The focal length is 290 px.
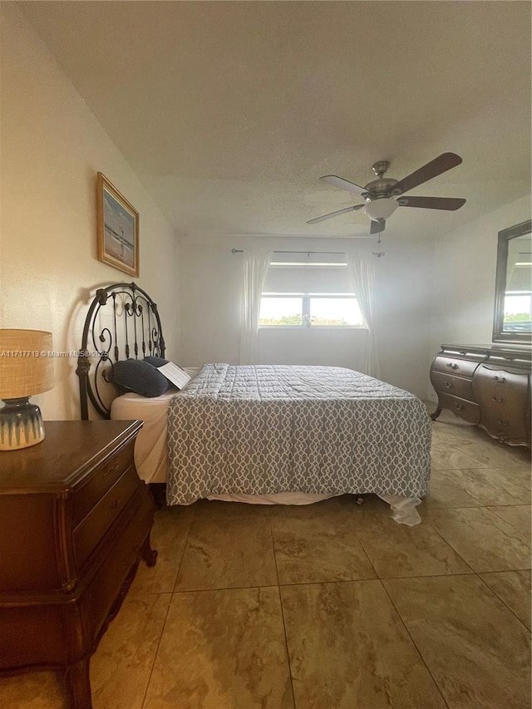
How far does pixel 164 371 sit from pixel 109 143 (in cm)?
166

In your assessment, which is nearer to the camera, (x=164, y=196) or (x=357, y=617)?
(x=357, y=617)

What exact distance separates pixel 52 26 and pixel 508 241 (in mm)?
4032

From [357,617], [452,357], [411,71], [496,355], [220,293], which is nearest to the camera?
[357,617]

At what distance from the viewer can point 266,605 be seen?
126cm

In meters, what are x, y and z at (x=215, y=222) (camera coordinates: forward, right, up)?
(3.67, -0.63, 1.66)

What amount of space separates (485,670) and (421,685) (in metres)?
0.26

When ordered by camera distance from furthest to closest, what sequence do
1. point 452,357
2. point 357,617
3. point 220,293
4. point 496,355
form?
1. point 220,293
2. point 452,357
3. point 496,355
4. point 357,617

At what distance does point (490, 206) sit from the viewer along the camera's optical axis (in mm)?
3234

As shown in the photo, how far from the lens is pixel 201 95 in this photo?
168cm

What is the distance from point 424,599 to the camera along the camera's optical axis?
1296 mm

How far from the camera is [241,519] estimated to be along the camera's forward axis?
72.1 inches

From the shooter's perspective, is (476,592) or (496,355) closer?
(476,592)

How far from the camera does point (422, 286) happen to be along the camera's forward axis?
448cm

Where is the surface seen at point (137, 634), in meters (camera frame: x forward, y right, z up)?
(1.14, -0.50, -1.10)

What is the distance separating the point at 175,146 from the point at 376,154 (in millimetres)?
1516

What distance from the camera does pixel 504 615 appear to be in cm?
122

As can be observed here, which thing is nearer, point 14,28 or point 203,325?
point 14,28

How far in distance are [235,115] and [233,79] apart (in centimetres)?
26

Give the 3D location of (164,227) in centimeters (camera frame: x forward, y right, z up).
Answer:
(349, -122, 152)

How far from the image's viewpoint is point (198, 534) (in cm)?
170

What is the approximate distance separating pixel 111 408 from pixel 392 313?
4.04m

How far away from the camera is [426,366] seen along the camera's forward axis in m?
4.57
